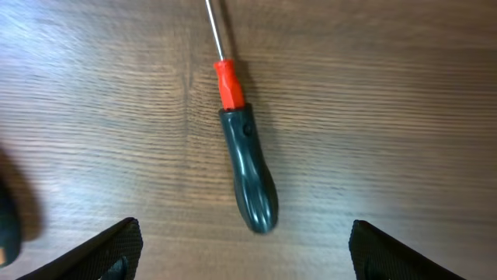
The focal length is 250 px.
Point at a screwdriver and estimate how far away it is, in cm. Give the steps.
Location: (256, 195)
Edge pixels: (220, 120), (252, 112)
Span in the image = sqrt((252 - 220)^2 + (120 - 112)^2) = 33 px
True span ≈ 1.7 cm
Depth = focal length * true span / span in the image = 250 * 1.7 / 33 = 12.9 cm
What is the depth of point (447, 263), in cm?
18.0
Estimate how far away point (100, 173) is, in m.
0.149
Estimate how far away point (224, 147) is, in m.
0.146
